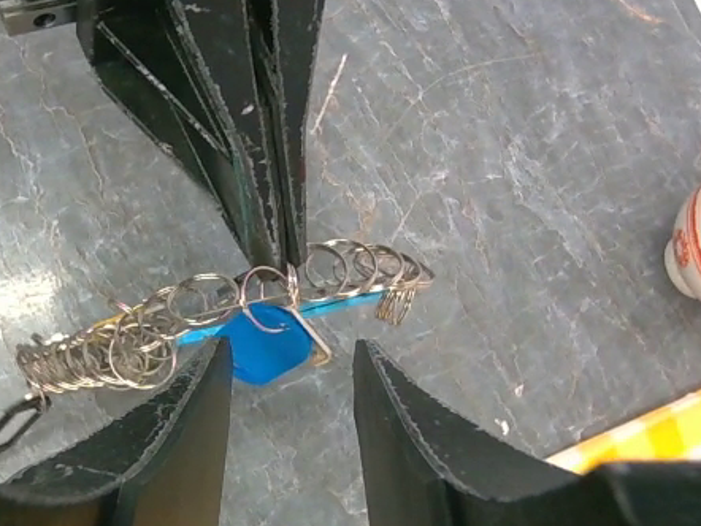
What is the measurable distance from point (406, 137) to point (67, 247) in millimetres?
219

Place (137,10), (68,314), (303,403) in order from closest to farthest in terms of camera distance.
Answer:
(137,10) → (68,314) → (303,403)

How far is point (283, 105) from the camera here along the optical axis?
0.146 metres

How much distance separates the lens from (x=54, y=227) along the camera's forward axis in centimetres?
30.1

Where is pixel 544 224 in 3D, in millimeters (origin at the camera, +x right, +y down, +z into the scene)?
(130, -26, 430)

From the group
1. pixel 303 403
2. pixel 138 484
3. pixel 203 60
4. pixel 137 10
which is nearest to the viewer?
pixel 138 484

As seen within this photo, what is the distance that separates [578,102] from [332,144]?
0.211m

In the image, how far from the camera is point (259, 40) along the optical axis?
0.140 meters

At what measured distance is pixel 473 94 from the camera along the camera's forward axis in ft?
1.440

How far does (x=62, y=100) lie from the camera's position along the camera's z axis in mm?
321

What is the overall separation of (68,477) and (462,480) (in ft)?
0.150

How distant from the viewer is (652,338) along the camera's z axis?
0.438 metres

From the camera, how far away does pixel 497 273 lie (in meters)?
0.402

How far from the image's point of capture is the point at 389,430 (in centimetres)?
9.6

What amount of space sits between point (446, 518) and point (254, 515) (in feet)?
0.869

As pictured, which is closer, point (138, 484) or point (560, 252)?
point (138, 484)

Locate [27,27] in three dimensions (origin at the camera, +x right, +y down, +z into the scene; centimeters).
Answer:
(-8.5, -6.2, 15.6)

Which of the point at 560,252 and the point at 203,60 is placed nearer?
the point at 203,60

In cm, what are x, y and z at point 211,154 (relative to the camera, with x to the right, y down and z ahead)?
(-3.8, -3.0, 16.7)

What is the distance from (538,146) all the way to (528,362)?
15.5cm

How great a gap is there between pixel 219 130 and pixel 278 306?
0.162 ft

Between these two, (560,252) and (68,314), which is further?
(560,252)

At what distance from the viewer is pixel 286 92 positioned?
5.70 inches
